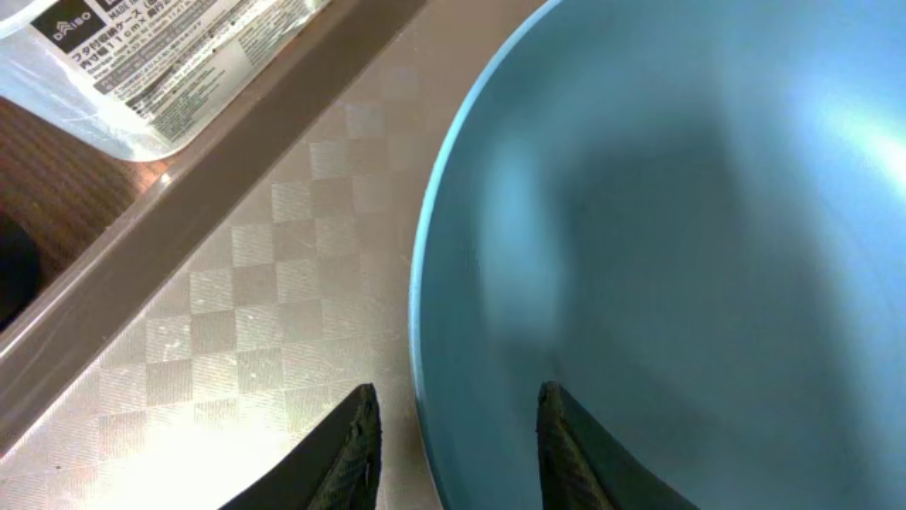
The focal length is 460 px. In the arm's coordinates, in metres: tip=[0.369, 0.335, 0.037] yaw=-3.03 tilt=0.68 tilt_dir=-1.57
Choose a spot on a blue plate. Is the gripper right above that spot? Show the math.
Blue plate: pixel (658, 259)
Going straight down, the gripper lands at: (445, 418)
Offset right in the image ≈ 0.070 m
Offset up in the image ≈ 0.044 m
Image right, in the arm's axes = (cos(yaw), sin(yaw)) = (cos(-3.03), sin(-3.03)) = (-0.994, -0.111)
Image up, in the arm's axes = (-sin(yaw), cos(yaw)) = (0.111, -0.994)
Move = offset right × image right + offset up × image up = 0.070 × (-0.994, -0.111) + 0.044 × (0.111, -0.994) = (-0.065, -0.052) m
New position = tip + move = (0.369, 0.335) + (-0.065, -0.052) = (0.304, 0.283) m
Length of the move = √((-0.065)² + (-0.052)²) = 0.083 m
Lined up (within 0.02 m)? 0.083 ≥ 0.02, so no
